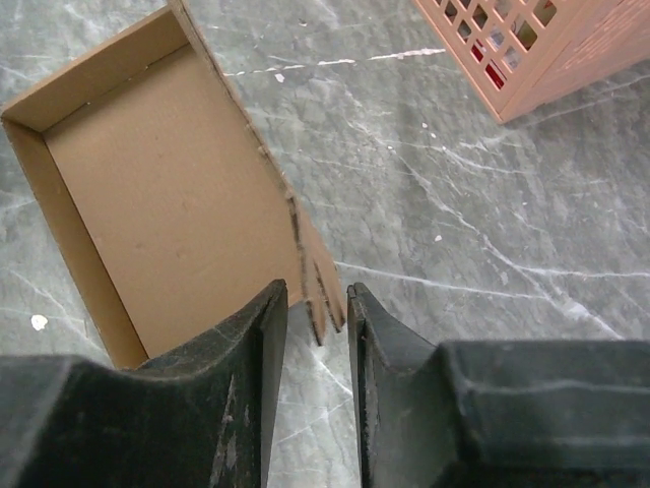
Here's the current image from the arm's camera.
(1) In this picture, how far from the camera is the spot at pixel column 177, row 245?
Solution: 26.5 cm or so.
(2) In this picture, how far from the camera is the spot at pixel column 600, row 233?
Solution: 30.0 cm or so.
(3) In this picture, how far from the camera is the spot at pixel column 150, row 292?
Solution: 26.1 cm or so.
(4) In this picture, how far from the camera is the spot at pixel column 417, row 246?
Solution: 28.7 cm or so.
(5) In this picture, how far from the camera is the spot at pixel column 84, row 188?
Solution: 27.5 cm or so.
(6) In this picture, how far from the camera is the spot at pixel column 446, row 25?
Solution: 32.8 cm or so.
